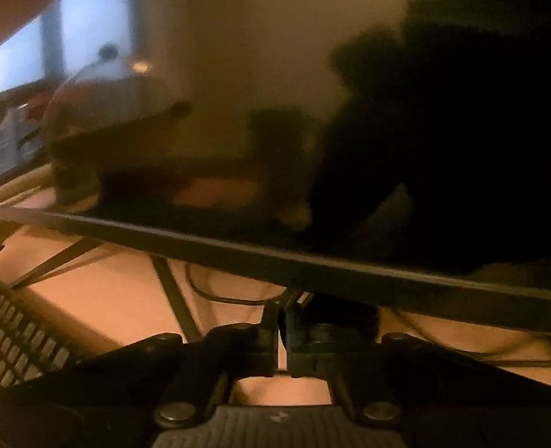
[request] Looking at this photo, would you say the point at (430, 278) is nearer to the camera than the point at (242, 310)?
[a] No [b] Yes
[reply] [b]
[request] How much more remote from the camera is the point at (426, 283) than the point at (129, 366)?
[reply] 0.021 m
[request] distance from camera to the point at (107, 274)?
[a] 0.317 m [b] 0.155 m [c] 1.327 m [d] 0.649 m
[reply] [a]
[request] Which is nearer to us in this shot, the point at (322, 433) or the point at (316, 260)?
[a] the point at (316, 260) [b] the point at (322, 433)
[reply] [b]
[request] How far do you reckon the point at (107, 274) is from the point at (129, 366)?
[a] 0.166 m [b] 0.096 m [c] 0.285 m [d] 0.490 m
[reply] [c]
